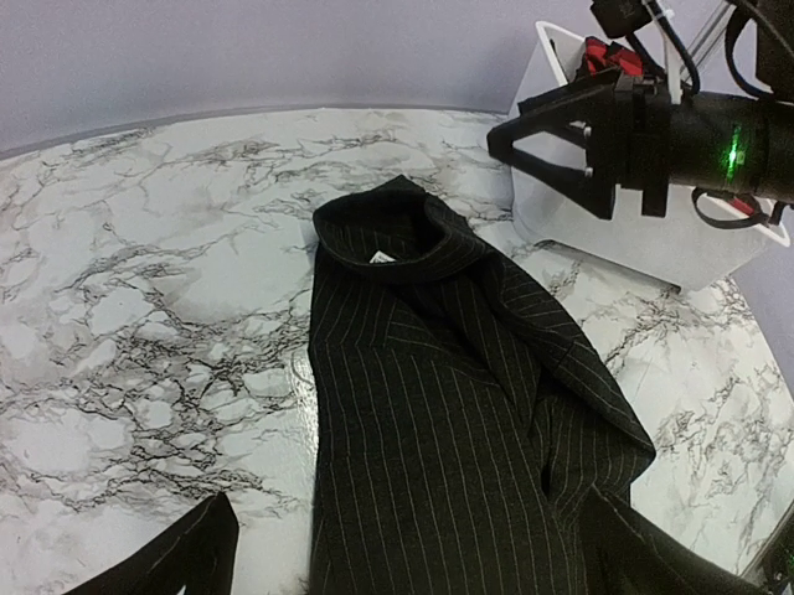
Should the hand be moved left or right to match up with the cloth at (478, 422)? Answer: right
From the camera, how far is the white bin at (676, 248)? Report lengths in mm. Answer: 394 millimetres
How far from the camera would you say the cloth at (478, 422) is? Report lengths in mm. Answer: 272 millimetres
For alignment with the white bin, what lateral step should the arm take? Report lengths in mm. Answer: 299 millimetres right
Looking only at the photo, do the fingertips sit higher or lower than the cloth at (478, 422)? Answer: lower
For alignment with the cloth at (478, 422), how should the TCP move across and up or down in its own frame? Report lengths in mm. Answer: 48 millimetres right, 97 millimetres down
